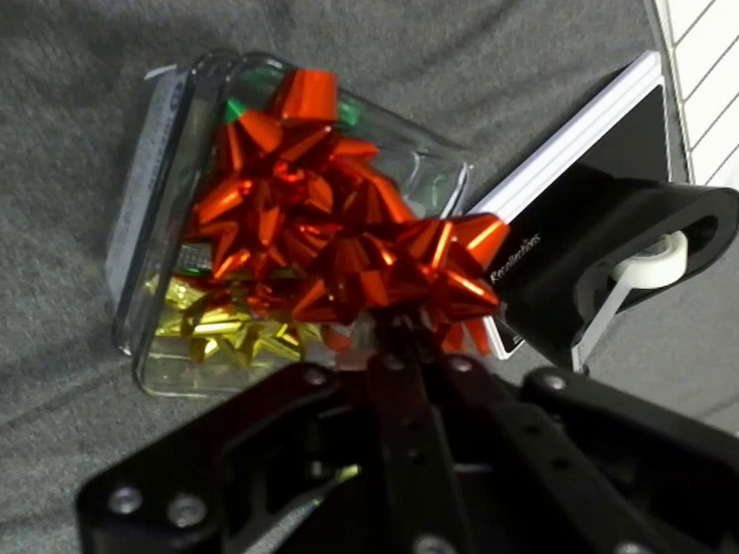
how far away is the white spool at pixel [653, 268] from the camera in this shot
34.8 cm

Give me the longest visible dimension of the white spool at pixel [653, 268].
4.5 cm

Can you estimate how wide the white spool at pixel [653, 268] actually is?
2.6 cm

